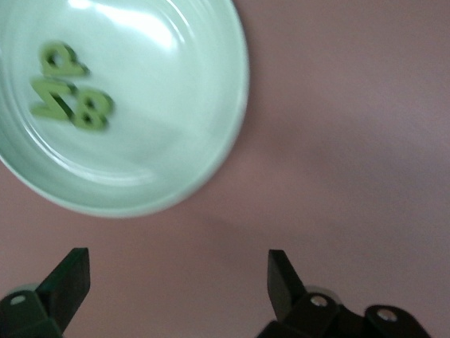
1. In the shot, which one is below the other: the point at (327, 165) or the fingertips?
the fingertips
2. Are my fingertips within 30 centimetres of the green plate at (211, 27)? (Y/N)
Y
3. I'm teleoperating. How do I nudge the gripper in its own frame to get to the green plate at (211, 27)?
right 1.9 centimetres, up 13.8 centimetres and forward 4.7 centimetres
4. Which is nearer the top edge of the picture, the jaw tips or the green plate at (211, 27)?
the green plate at (211, 27)
